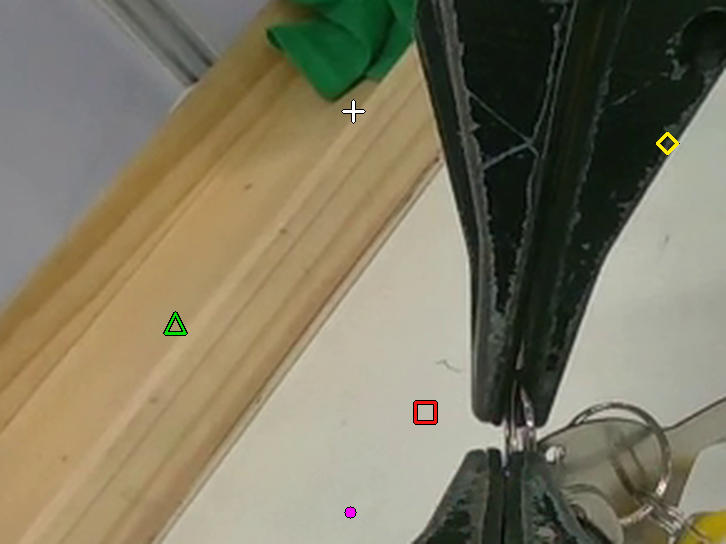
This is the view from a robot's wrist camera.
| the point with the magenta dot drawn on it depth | 16 inches |
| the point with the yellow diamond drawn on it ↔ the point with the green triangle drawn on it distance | 20 inches |
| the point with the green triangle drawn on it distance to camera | 24 inches |
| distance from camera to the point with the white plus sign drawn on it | 26 inches |
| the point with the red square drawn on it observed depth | 17 inches |
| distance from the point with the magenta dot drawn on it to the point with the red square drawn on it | 2 inches |
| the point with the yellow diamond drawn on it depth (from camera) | 5 inches |
